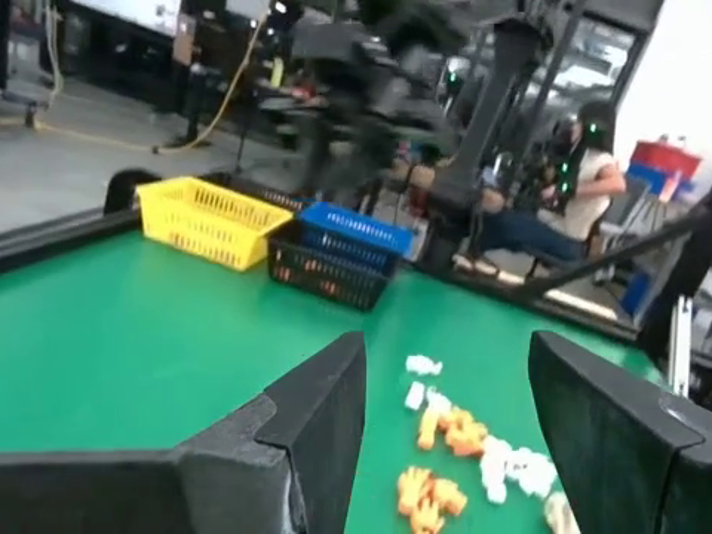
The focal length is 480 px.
How much distance separates the camera from the surface at <383, 66>? Roughly 0.421 meters from the viewpoint.
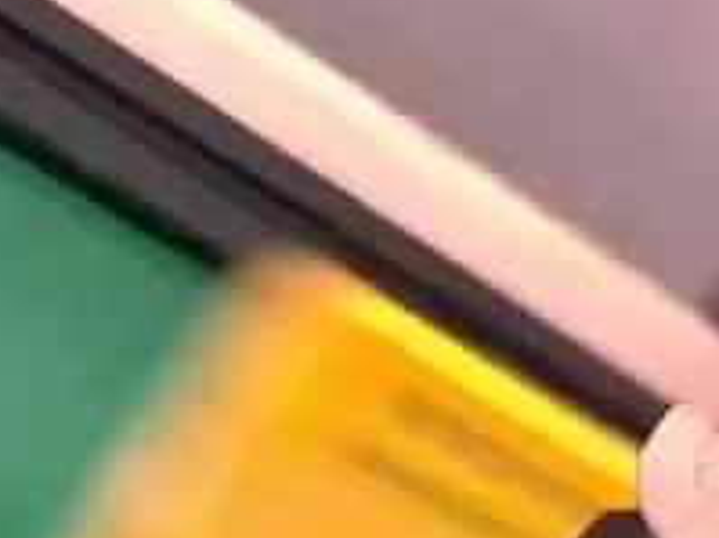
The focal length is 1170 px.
How much distance separates the camera from the surface at <662, 489>? Roughly 0.101 meters from the viewpoint.
